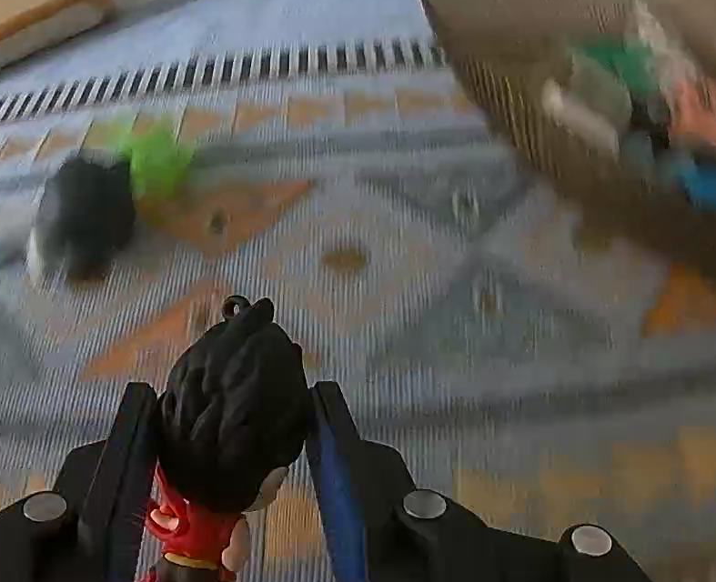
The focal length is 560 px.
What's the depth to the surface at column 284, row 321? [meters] 0.189 m
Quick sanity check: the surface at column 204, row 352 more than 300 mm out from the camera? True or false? False
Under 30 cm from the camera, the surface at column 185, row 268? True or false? True
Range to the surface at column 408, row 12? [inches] 12.5 in
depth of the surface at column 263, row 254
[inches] 8.1 in
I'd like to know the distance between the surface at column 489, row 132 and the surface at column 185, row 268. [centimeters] 14.8 cm
